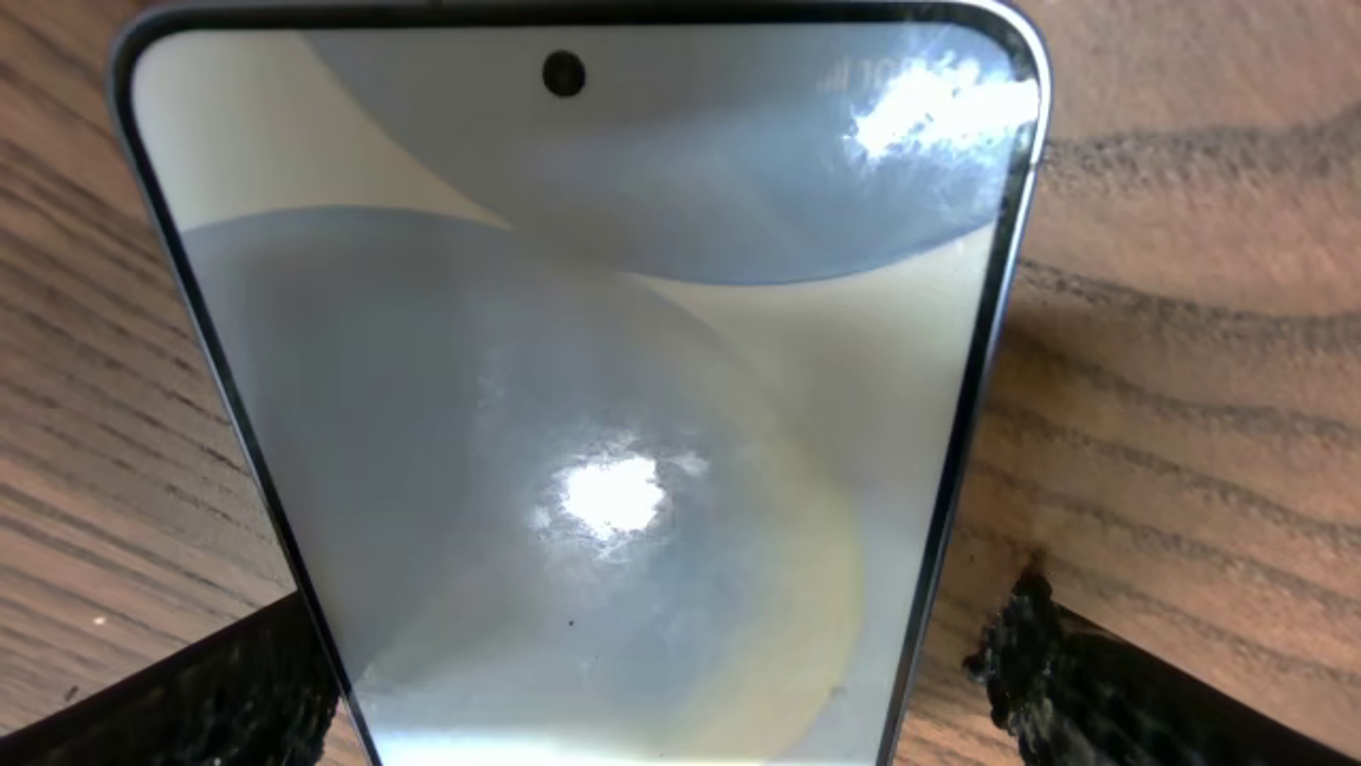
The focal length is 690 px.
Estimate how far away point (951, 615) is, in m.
0.093
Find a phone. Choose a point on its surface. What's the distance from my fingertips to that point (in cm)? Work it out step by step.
Where the fingertips would meet: pixel (675, 628), depth ≈ 9.5 cm
Phone: pixel (592, 245), depth ≈ 6.5 cm
Ahead = object depth - fingertip depth = 6.5 - 9.5 = -3.0 cm
Right of the fingertips ≈ -0.8 cm
Down from the fingertips ≈ -4.7 cm
Straight-line distance = √(ahead² + right² + down²) = √((-3.0)² + (-0.8)² + (-4.7)²) = 5.6 cm
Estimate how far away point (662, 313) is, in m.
0.068
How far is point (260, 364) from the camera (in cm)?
7.2
